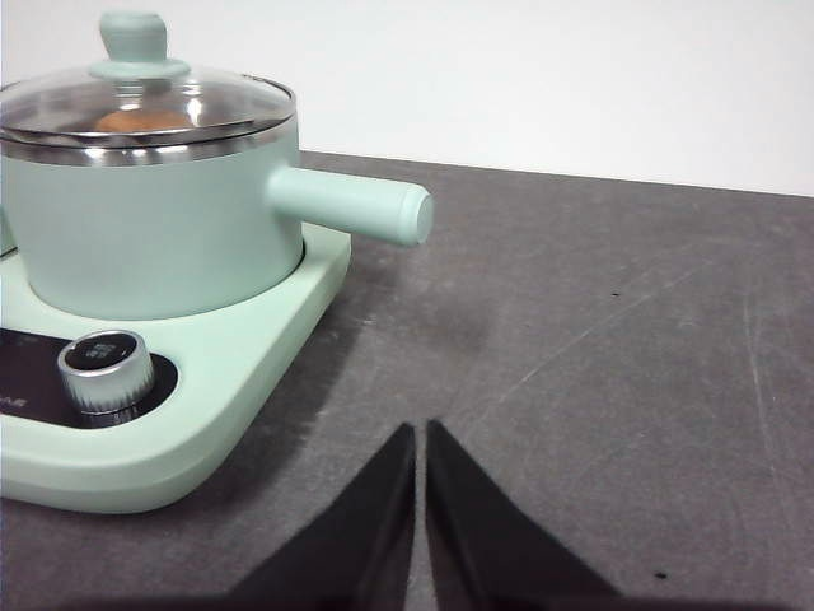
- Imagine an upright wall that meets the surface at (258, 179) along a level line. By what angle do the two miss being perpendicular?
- 87 degrees
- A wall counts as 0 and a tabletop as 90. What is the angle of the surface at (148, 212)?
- 1 degree
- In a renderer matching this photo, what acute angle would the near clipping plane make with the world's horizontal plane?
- 59 degrees
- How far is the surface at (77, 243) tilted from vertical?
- 2 degrees
